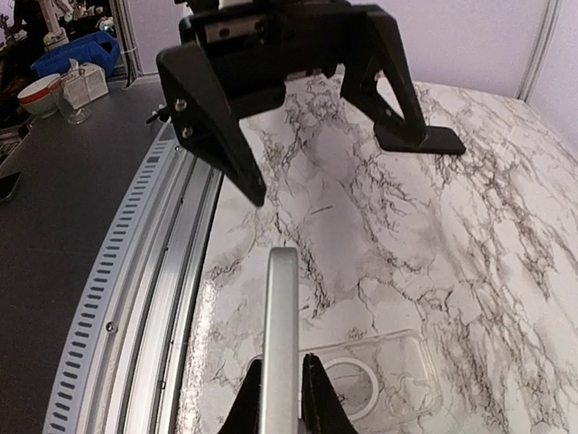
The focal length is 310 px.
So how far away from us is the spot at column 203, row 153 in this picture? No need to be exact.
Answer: About 15 cm from the camera.
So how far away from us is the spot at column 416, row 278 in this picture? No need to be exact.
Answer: About 29 cm from the camera.
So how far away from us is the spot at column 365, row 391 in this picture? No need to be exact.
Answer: About 22 cm from the camera.
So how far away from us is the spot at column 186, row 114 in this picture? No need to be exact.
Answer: About 15 cm from the camera.
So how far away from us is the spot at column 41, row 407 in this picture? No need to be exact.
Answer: About 19 cm from the camera.
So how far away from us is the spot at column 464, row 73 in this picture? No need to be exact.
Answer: About 64 cm from the camera.
